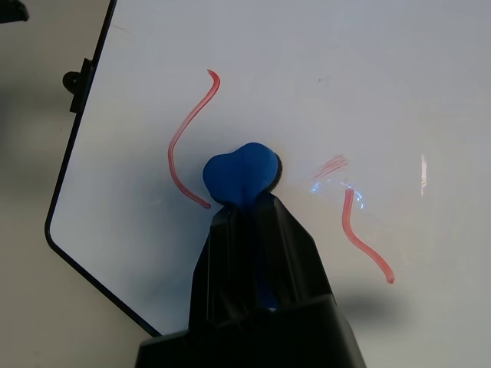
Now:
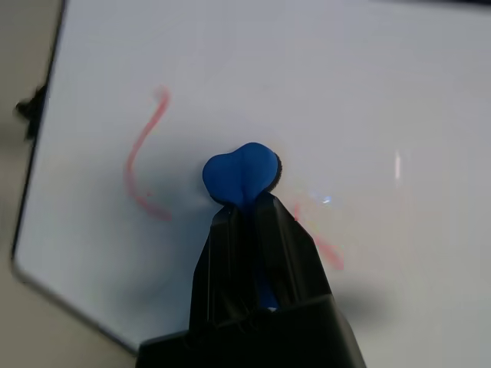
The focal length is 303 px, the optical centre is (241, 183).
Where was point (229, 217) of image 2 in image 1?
on the gripper
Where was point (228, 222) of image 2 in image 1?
on the gripper
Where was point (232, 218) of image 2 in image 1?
on the gripper
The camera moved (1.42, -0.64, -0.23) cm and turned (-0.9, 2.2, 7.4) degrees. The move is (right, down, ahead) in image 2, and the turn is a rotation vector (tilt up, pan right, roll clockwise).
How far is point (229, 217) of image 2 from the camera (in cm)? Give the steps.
In image 1: it moves with the camera, so can't triangulate
Estimated depth ≈ 10.9 cm
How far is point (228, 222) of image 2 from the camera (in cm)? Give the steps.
In image 1: it moves with the camera, so can't triangulate
Estimated depth ≈ 10.5 cm
